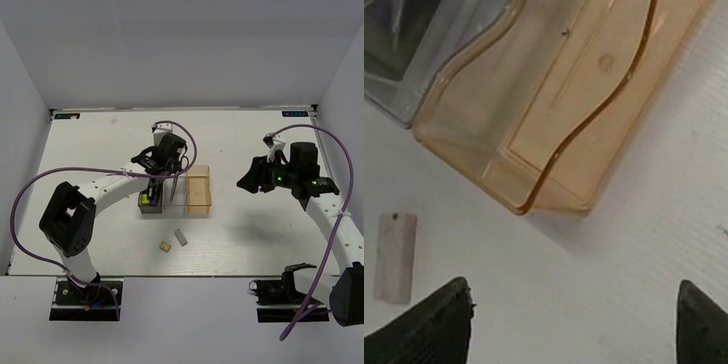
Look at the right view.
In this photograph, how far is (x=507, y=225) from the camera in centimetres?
36.3

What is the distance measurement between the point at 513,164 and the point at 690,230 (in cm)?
11.1

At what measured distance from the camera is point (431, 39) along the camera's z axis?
41.1 cm

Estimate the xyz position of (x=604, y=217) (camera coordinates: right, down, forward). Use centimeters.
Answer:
(3.1, 1.9, 33.2)

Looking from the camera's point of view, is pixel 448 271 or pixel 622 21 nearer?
pixel 622 21

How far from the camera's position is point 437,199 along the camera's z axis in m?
0.39

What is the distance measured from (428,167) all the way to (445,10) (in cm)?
9.9

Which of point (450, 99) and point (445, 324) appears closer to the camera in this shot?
point (445, 324)

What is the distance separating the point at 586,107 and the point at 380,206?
15.5cm

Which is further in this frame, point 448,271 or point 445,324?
point 448,271

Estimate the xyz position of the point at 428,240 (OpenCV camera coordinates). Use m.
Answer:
(-0.071, 0.036, 0.391)

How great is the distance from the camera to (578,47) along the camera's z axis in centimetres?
35.4

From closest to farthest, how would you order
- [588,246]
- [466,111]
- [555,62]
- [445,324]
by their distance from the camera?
[445,324] < [588,246] < [555,62] < [466,111]

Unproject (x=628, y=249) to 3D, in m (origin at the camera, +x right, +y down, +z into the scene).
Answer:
(0.043, 0.035, 0.323)

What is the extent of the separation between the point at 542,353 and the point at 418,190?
0.429ft

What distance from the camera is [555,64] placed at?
0.36 meters

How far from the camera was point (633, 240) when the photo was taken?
1.055 ft

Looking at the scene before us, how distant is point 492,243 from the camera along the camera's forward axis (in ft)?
1.20

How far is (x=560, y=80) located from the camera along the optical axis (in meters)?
0.36

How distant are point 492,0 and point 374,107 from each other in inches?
4.20

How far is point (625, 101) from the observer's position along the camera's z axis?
33.5 cm

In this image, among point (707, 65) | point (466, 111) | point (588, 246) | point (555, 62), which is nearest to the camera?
point (707, 65)

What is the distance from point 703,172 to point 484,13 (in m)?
0.17
